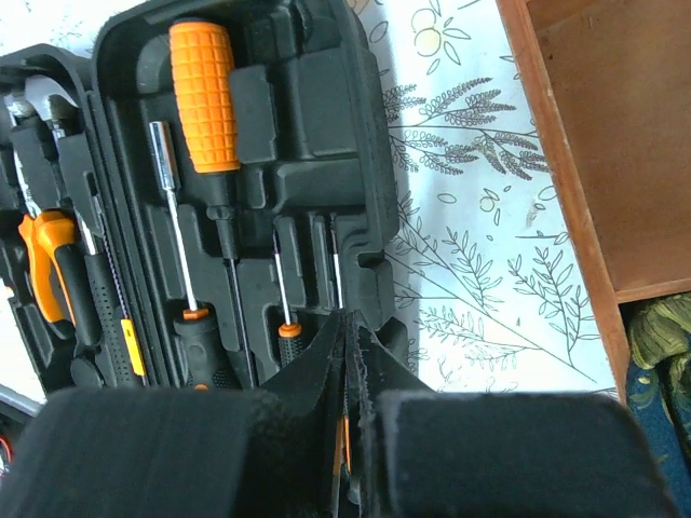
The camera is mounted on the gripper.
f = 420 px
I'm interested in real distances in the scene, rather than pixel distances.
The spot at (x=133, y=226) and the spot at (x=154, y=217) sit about 13 mm from each other.
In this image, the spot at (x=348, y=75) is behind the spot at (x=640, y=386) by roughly 45 mm.
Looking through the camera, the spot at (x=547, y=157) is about 113 mm away.
